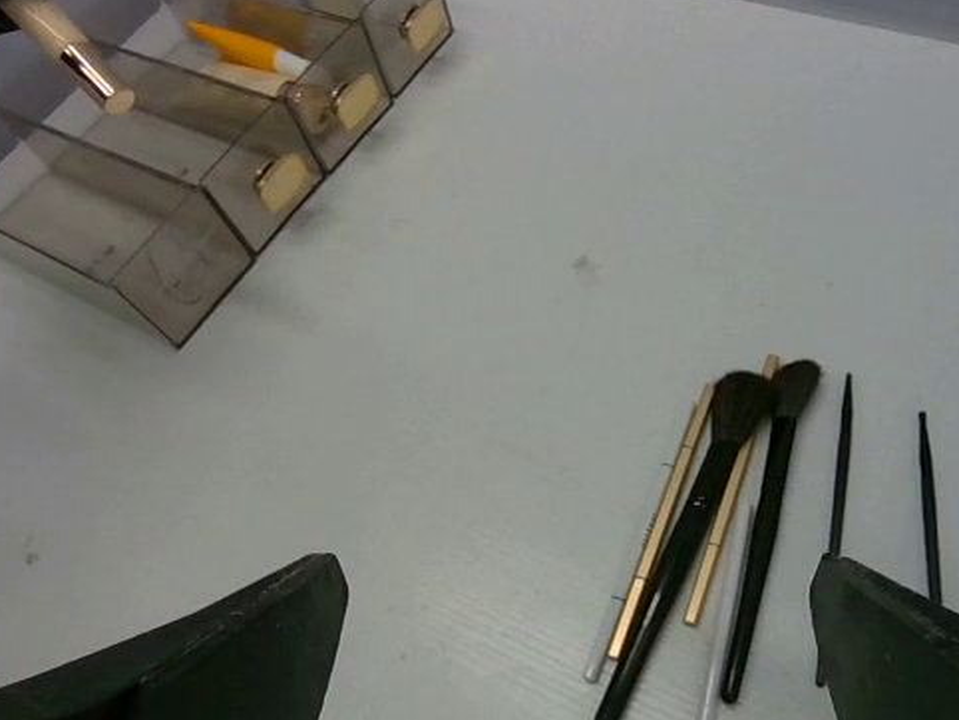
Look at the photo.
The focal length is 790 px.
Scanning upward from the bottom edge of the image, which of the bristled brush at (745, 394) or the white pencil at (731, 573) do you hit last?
The bristled brush

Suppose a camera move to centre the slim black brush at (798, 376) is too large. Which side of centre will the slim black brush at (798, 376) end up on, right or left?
Left

